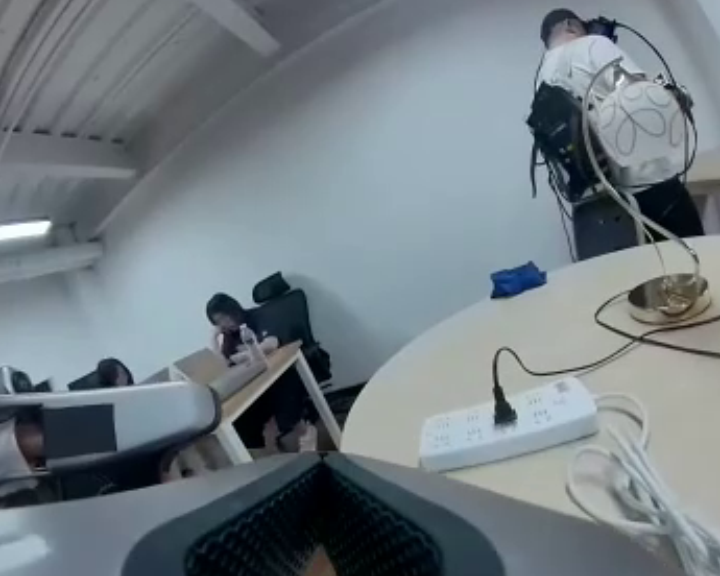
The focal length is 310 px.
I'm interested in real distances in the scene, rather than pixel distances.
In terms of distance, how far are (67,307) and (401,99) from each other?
157.16 inches

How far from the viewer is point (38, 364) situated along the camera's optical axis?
227.5 centimetres

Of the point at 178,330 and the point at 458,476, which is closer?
the point at 458,476

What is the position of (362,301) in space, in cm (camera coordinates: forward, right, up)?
(217.7, 1.5, -9.3)

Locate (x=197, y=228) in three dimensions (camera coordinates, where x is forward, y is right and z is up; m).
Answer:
(2.375, -1.331, 0.507)

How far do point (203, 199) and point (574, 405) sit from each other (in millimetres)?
2648

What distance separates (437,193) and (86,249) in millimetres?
3460

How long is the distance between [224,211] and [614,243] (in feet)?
7.873

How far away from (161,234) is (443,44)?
2.649 meters

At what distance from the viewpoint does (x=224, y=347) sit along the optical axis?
1.706 metres

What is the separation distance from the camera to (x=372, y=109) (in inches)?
76.41

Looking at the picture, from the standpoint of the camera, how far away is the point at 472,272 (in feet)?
6.533

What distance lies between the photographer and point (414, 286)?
208.6 cm

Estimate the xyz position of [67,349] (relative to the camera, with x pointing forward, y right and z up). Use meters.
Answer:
(2.626, -3.251, -0.651)

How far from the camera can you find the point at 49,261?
2283 millimetres

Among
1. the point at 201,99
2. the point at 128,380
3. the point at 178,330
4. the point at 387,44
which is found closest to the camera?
the point at 128,380

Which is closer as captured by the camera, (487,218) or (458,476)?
(458,476)

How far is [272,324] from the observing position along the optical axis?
5.896 feet

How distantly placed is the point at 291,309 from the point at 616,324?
1885mm

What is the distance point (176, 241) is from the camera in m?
2.445

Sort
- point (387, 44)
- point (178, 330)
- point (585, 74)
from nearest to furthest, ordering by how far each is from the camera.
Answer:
point (585, 74) < point (387, 44) < point (178, 330)

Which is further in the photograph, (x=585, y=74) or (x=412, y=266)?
(x=412, y=266)

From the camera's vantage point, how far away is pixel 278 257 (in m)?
2.257
